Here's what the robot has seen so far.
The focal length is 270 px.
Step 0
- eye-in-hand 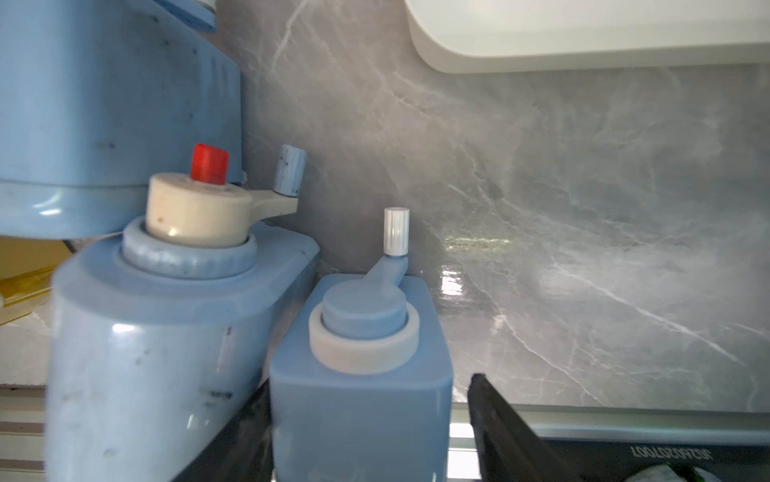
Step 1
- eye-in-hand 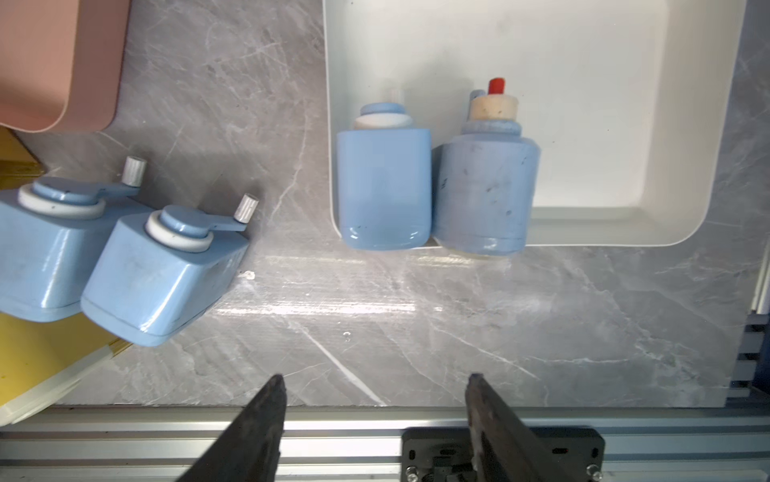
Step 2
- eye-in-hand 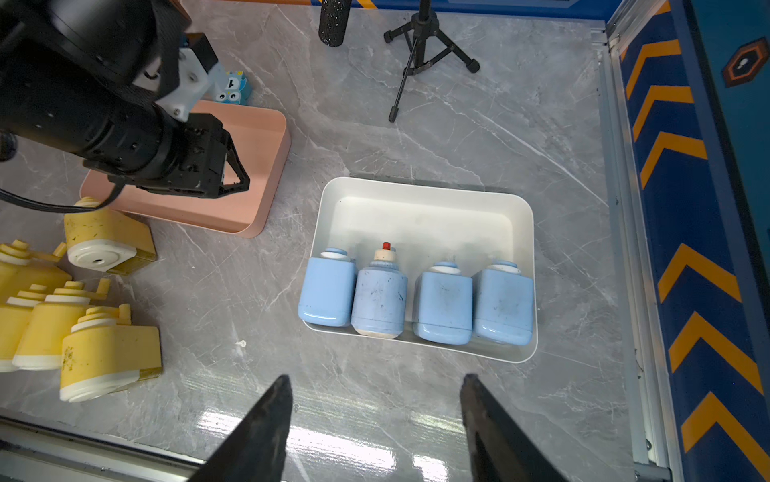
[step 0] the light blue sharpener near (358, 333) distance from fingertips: 1.3in
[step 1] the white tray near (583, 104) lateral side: right
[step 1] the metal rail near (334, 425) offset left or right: left 1.7in
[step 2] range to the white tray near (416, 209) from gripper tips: 12.2in
